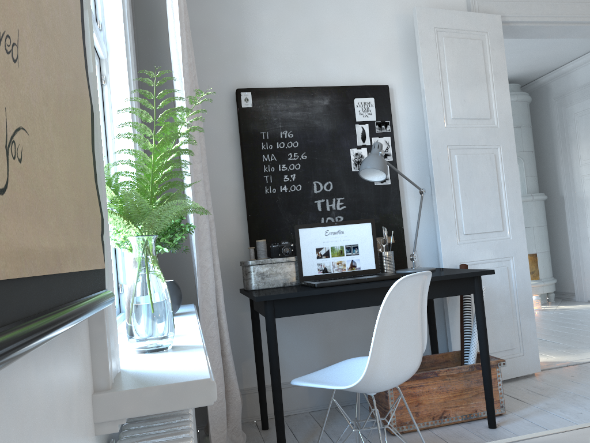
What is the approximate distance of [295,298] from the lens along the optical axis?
90.2 inches

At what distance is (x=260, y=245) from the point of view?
2.72 m

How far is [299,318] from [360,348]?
0.42 m

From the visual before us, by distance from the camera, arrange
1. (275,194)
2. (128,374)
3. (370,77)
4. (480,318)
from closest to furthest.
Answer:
1. (128,374)
2. (480,318)
3. (275,194)
4. (370,77)

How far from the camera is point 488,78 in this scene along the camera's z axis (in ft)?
10.8

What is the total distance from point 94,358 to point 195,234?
48.6 inches

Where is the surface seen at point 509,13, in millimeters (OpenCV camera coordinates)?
(1433, -1449, 3410)

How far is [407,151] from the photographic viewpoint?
324 cm

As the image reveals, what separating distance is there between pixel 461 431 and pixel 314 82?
6.91ft

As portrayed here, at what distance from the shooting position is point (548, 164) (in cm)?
656

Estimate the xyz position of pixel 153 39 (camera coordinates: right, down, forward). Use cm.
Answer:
(-81, -110, 294)

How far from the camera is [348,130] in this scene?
3100 mm

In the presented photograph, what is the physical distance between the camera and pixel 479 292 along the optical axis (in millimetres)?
2472

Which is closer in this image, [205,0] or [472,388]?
[472,388]

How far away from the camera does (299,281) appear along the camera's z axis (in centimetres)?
267

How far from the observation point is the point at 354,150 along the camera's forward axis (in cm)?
310

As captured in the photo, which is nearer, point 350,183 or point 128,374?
point 128,374

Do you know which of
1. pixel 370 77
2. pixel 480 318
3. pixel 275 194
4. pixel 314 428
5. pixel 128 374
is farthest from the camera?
pixel 370 77

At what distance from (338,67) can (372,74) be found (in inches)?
8.8

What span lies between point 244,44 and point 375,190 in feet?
3.85

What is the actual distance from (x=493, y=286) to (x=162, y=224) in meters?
2.57

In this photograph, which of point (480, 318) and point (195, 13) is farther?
point (195, 13)

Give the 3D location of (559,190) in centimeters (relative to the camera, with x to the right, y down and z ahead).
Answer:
(332, -51, 641)
